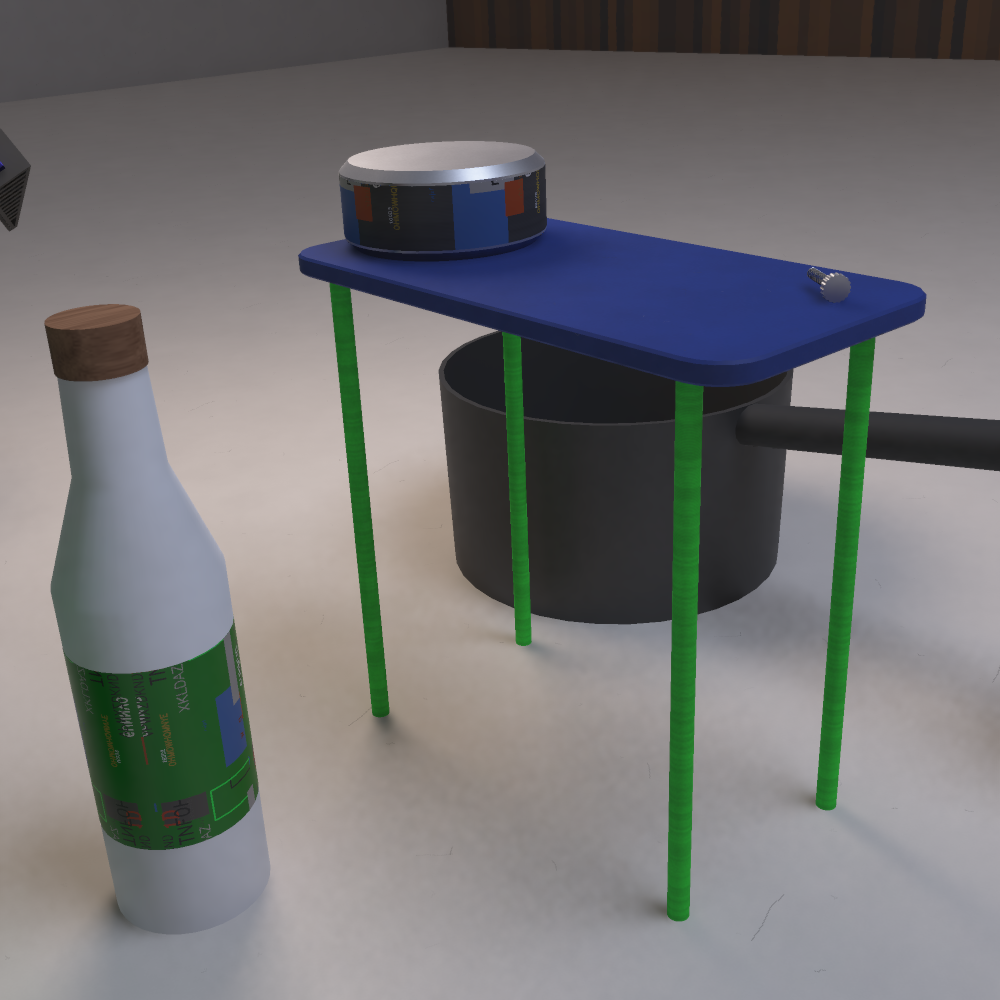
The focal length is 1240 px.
For the bolt at (831,285) and the pot at (629,477), whose distance to the camera is larger? Tell me briefly.
Answer: That would be the pot.
What's the distance to the can at (443,200) from the camera position? Tell me briefly.
Answer: Roughly 476 mm.
Do you think the spot at (503,529) or the bottle at (150,645) is closer to the camera? Tell me briefly.
Answer: The bottle at (150,645) sits closer.
checking depth order, the spot at (807,250) or the spot at (719,489) nearer the camera? Tell me briefly.
Answer: That would be the spot at (719,489).
Measured from the camera, is the spot at (370,148) farther than the spot at (863,547)? Return a boolean.
Answer: true
The spot at (29,322) or the spot at (145,685), farther from camera? Tell me briefly.
Answer: The spot at (29,322), by depth.
